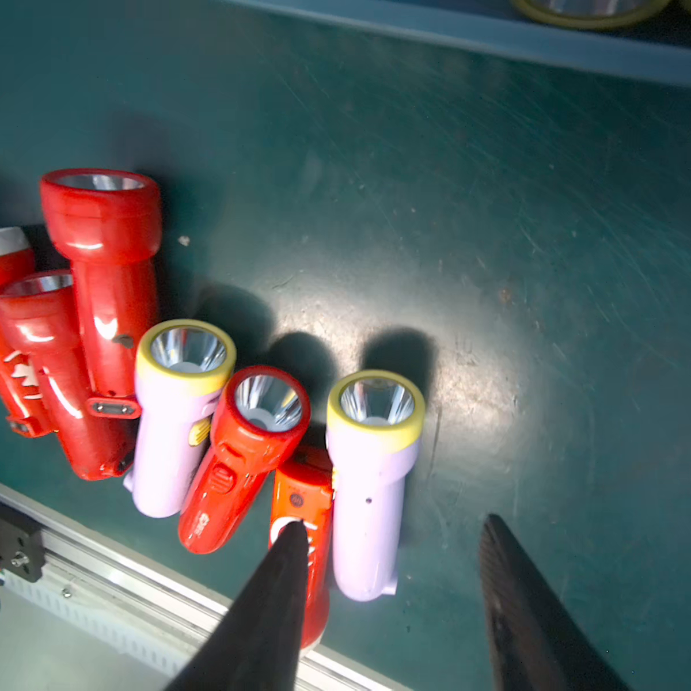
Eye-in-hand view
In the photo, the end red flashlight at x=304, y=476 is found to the left of the gripper.
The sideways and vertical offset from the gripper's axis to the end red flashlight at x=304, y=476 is 1.8 in left and 2.8 in down.
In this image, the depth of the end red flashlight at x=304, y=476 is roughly 8.3 in.
